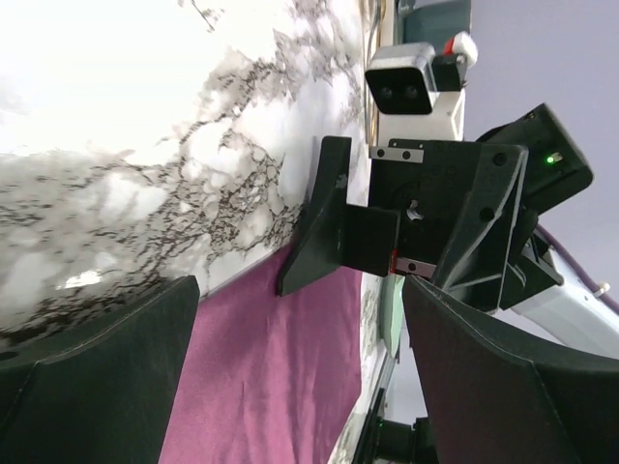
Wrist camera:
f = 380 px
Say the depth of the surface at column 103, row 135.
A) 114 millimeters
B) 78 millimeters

A)

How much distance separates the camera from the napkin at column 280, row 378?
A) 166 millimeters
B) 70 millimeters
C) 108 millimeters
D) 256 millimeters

D)

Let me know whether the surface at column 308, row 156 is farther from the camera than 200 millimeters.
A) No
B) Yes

B)

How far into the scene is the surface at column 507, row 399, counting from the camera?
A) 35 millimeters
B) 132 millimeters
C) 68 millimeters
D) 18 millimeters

C)

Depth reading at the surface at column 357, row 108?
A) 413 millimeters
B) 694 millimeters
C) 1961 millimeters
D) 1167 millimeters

A)

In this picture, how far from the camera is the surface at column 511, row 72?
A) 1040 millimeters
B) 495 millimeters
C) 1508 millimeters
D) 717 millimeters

D)

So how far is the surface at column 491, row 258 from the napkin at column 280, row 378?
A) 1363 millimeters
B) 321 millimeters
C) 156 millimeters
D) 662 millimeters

C)

